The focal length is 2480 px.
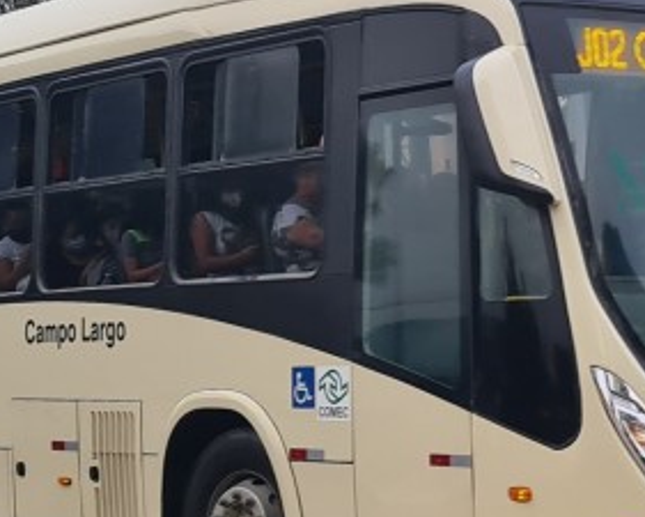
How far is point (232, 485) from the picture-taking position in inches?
519

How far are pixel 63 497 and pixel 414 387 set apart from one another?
3.58m

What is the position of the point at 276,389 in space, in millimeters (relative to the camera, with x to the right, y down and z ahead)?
(-236, 671, 12747)

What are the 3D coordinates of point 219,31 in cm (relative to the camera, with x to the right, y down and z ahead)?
(-56, -124, 1355)

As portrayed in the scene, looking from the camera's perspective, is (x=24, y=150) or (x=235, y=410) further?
(x=24, y=150)

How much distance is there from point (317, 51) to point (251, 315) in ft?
4.67

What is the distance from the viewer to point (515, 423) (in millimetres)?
11335

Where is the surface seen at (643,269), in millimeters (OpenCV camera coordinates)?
(1463, 52, 11330)

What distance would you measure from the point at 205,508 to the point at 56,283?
7.27ft

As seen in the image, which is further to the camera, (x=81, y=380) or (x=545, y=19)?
(x=81, y=380)

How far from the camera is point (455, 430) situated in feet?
38.1

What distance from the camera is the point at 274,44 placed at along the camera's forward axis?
13143mm

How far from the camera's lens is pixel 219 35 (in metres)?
13.5

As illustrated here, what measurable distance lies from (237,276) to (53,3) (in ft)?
10.6

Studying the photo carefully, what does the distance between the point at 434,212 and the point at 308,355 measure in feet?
3.72

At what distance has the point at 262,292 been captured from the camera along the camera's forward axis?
12932 millimetres

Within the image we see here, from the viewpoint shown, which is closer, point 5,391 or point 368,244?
point 368,244

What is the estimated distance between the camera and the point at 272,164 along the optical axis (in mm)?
13022

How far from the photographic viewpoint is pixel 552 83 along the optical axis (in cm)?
1164

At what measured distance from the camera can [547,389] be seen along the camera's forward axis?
11.2 metres

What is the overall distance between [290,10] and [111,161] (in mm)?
1940
